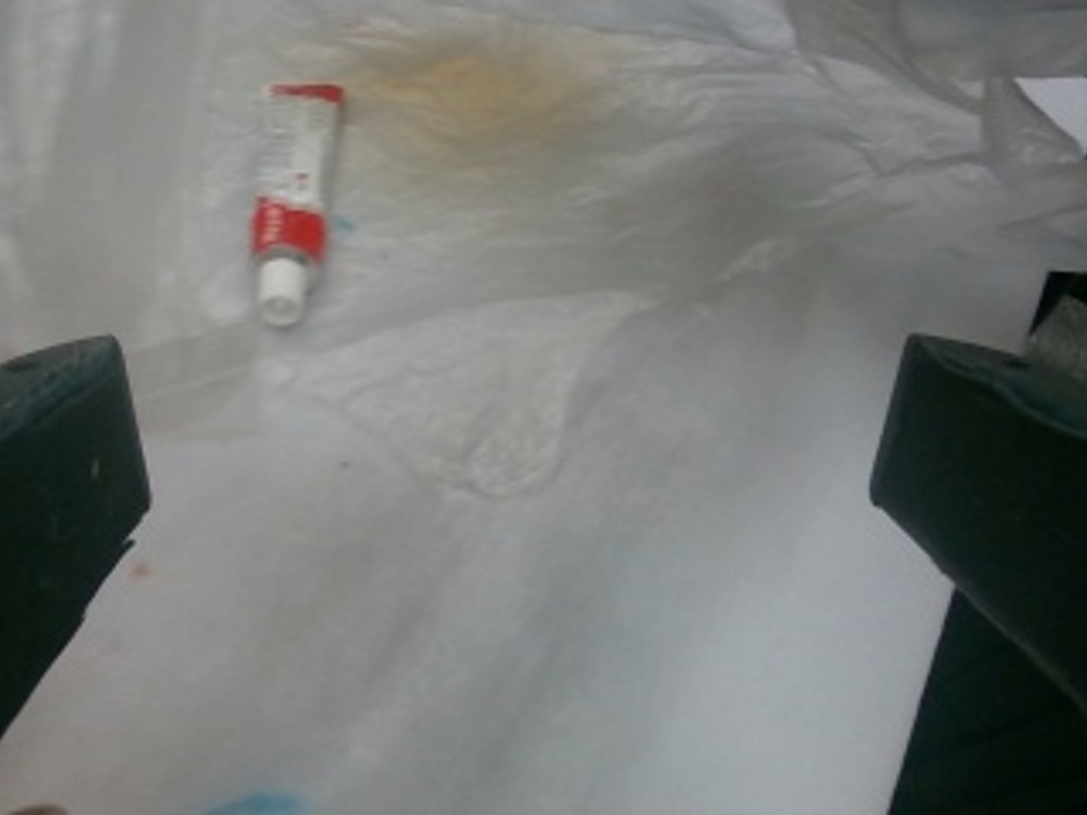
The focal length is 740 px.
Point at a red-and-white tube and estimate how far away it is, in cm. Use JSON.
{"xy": [304, 106], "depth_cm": 29.4}
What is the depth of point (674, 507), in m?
0.214
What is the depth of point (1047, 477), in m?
0.064
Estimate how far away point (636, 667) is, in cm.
18.7
